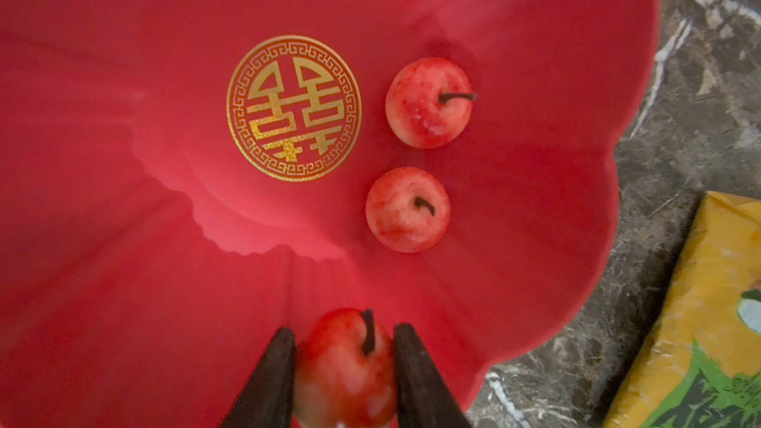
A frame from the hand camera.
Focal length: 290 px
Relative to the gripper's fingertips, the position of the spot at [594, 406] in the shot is lower.
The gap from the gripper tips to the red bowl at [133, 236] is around 88 millimeters.
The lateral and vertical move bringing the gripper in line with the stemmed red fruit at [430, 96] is 32 millimeters right and 64 millimeters up.
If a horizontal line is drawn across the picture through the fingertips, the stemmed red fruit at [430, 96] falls above it.
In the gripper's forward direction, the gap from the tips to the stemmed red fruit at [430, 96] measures 50 millimeters.
